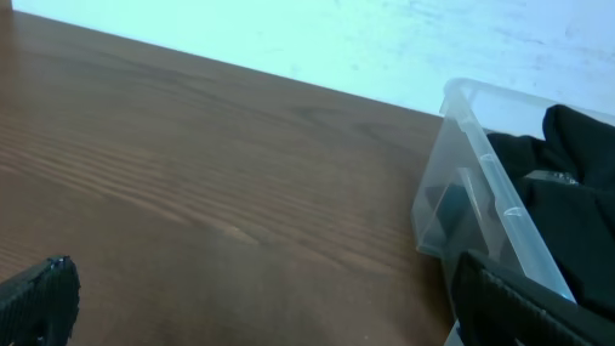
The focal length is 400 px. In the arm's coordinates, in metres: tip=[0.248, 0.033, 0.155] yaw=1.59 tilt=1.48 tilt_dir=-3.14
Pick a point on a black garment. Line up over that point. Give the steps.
Black garment: pixel (587, 213)
Going straight down, the gripper lands: below the image
Error right in the image ≈ 0.182 m
Error up in the image ≈ 0.089 m
Image right, in the arm's axes = (cos(yaw), sin(yaw)) = (cos(1.59), sin(1.59)) = (-0.019, 1.000)
Image up, in the arm's axes = (-sin(yaw), cos(yaw)) = (-1.000, -0.019)
Move = error right × image right + error up × image up = 0.182 × (-0.019, 1.000) + 0.089 × (-1.000, -0.019) = (-0.092, 0.180) m
Target = tip + move = (0.248, 0.033) + (-0.092, 0.180) = (0.156, 0.213) m
Distance to move = √((-0.092)² + 0.180²) = 0.202 m
Lined up before moving (within 0.02 m)? 0.202 ≥ 0.02, so no
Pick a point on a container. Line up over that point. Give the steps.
Container: pixel (477, 199)
Going straight down, the gripper lands: below the image
Error right in the image ≈ 0.150 m
Error up in the image ≈ 0.123 m
Image right, in the arm's axes = (cos(yaw), sin(yaw)) = (cos(1.59), sin(1.59)) = (-0.019, 1.000)
Image up, in the arm's axes = (-sin(yaw), cos(yaw)) = (-1.000, -0.019)
Move = error right × image right + error up × image up = 0.150 × (-0.019, 1.000) + 0.123 × (-1.000, -0.019) = (-0.126, 0.148) m
Target = tip + move = (0.248, 0.033) + (-0.126, 0.148) = (0.122, 0.181) m
Distance to move = √((-0.126)² + 0.148²) = 0.194 m
Lined up before moving (within 0.02 m)? 0.194 ≥ 0.02, so no
